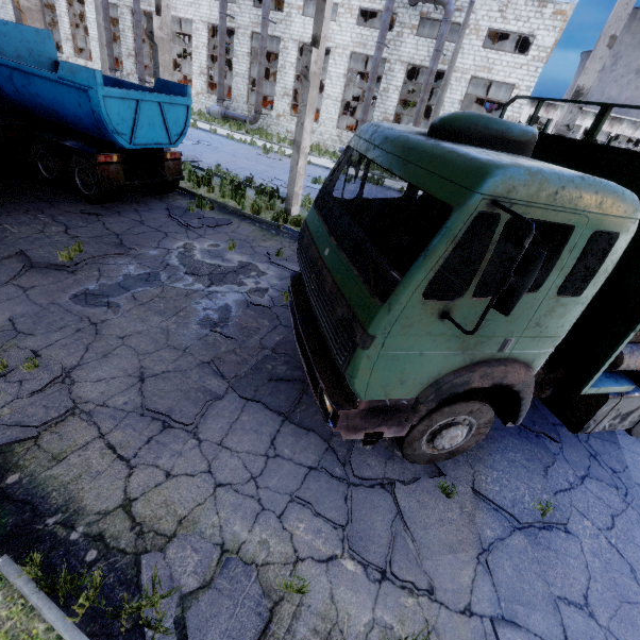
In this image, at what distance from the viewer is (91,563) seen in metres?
3.09

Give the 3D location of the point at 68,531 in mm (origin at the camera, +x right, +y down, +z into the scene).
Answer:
(-2343, 1965, 3260)

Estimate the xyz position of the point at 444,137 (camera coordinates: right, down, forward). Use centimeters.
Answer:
(123, -180, 329)

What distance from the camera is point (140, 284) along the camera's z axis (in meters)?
6.83

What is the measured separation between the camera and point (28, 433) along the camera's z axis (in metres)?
3.88

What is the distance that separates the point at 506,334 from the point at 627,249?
165 cm

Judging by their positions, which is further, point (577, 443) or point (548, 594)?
point (577, 443)

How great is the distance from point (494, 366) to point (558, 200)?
1.63 m

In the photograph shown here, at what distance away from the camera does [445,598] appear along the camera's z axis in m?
3.37

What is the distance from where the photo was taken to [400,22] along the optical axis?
22.8 metres

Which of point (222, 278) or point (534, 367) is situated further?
point (222, 278)

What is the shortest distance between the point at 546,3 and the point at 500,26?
247 centimetres

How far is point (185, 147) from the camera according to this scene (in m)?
18.4

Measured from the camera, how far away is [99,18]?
2329 centimetres

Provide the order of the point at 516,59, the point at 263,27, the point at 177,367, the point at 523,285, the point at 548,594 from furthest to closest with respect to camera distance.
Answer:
the point at 263,27 > the point at 516,59 > the point at 177,367 > the point at 548,594 > the point at 523,285

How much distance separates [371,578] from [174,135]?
11.3 meters

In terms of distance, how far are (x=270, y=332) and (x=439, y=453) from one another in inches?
137

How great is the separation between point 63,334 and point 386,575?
216 inches

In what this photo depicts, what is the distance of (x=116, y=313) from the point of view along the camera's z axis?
19.6 ft

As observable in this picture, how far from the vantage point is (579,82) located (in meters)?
7.56

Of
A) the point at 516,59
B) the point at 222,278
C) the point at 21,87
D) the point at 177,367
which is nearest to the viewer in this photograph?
the point at 177,367

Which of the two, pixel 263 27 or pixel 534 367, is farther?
pixel 263 27

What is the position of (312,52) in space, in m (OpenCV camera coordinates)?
(-0.22, -7.52, 9.44)
